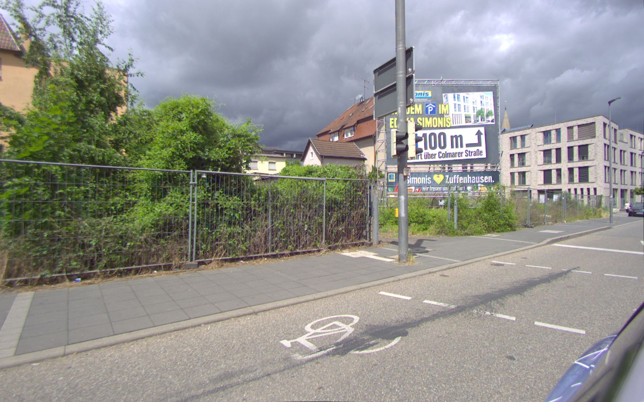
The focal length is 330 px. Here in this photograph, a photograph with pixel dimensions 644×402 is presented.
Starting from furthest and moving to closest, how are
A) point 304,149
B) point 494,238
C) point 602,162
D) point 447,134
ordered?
point 602,162
point 304,149
point 447,134
point 494,238

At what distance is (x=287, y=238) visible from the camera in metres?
8.27

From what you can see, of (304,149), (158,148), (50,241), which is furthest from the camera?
(304,149)

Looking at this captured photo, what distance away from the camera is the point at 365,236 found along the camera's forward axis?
10.4 m

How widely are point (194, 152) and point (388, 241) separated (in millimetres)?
6592

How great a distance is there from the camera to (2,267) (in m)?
5.17

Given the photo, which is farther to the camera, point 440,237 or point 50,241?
point 440,237

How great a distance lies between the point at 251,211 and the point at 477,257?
228 inches

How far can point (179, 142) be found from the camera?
7.42 metres

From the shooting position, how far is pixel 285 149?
225 feet

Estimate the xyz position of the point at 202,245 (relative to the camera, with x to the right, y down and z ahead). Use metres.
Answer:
(-2.43, 0.99, 7.05)

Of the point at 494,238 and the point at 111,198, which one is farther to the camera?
the point at 494,238

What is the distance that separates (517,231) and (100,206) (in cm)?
1462

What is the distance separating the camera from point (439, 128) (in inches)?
676

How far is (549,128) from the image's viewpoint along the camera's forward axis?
5810 cm

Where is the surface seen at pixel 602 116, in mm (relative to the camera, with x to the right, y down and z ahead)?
(43722, -11863, 51065)

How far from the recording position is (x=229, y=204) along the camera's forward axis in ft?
25.2

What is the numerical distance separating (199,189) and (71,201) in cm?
229

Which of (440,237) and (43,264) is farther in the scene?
(440,237)

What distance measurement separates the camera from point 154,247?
21.2 feet

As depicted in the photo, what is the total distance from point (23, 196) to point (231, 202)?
365 cm

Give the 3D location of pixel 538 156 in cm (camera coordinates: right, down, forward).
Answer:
(3933, -688, 5930)

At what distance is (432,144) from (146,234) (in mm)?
14562
